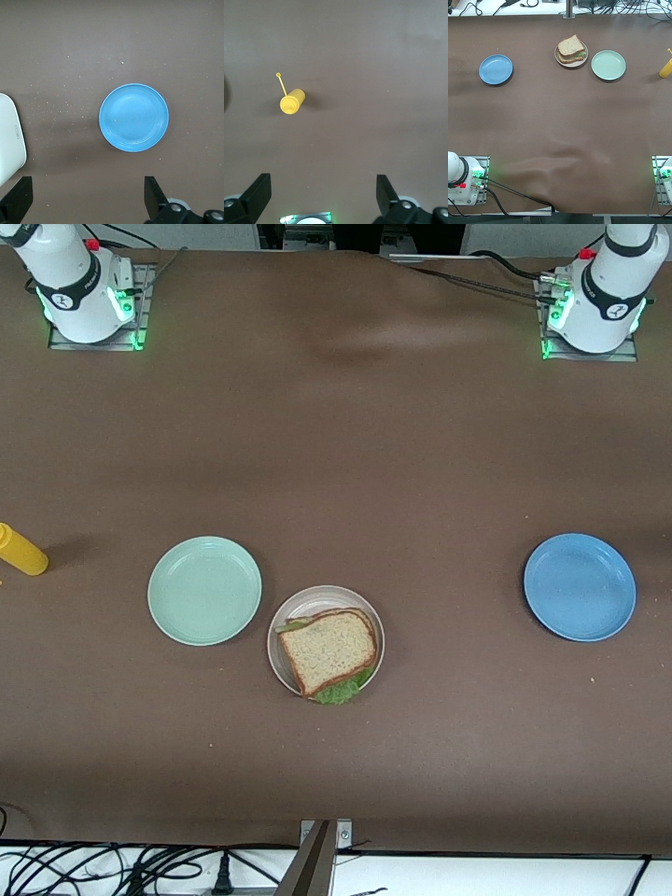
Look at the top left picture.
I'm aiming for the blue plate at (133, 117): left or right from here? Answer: right
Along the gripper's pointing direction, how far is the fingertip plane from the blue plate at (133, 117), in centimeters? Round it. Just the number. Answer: 39
